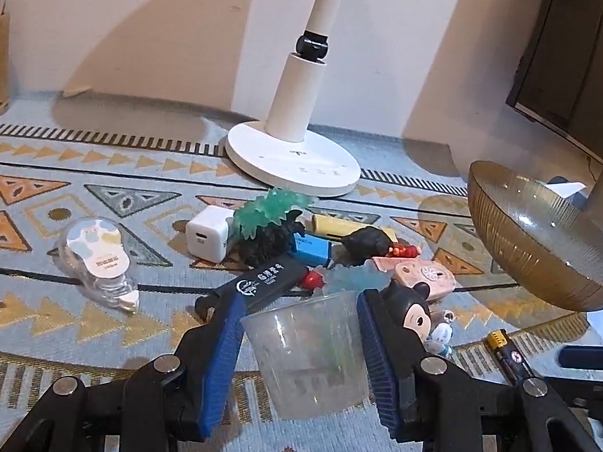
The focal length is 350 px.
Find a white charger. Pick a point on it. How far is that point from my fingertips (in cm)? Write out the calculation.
Where the fingertips would meet: at (297, 299), depth ≈ 13.1 cm
White charger: at (209, 230), depth ≈ 21.8 cm
Ahead = object depth - fingertip depth = 21.8 - 13.1 = 8.7 cm
Right of the fingertips ≈ -5.6 cm
Down from the fingertips ≈ -2.1 cm
Straight-line distance = √(ahead² + right² + down²) = √(8.7² + (-5.6)² + (-2.1)²) = 10.6 cm
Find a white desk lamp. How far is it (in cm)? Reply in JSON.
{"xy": [278, 150], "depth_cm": 38.0}
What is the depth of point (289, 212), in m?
0.235
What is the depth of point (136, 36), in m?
0.364
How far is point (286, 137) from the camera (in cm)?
40.7
